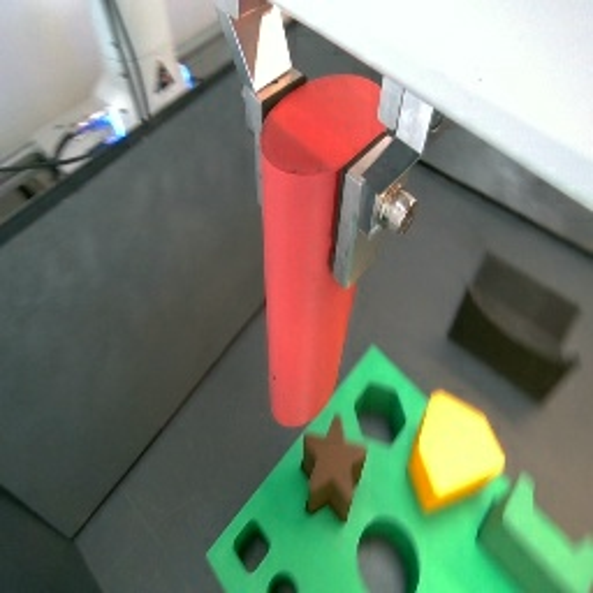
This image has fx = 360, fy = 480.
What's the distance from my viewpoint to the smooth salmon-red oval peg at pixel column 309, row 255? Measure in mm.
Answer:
147 millimetres
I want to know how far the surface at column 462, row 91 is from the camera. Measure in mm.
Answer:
71 millimetres
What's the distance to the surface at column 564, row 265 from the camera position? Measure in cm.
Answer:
52.1 centimetres
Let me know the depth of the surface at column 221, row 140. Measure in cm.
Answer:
46.3 centimetres
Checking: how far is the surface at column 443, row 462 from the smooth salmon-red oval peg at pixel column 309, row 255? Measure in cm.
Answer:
21.9 centimetres
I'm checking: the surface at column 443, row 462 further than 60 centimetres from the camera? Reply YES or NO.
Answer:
NO
